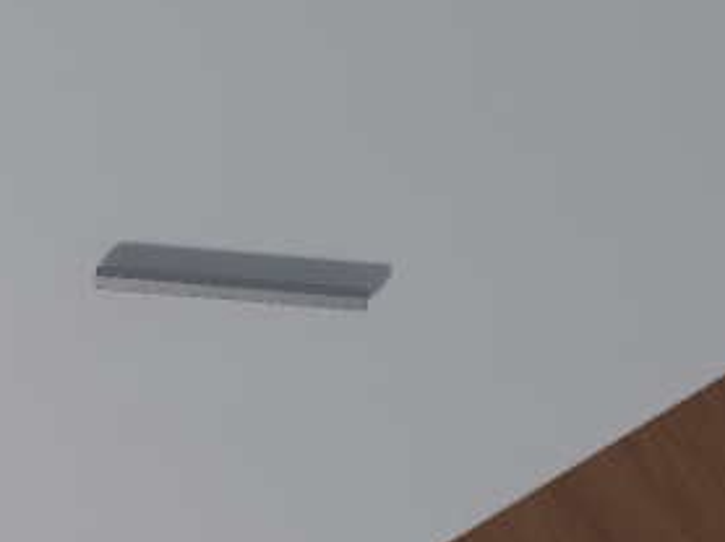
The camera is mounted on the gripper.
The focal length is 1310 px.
1. Give the depth of the surface at (374, 204) relative to the camera.
around 21.6 centimetres
2. Guess how far the surface at (517, 235) is from the lens.
around 22.0 centimetres
3. How far apart, point to point, are the surface at (535, 9) and the surface at (543, 259)?
around 4.3 centimetres
4. Range to the surface at (535, 9)?
around 20.4 centimetres
5. Is the gap between the camera and the surface at (543, 259) smaller than 31 centimetres?
yes
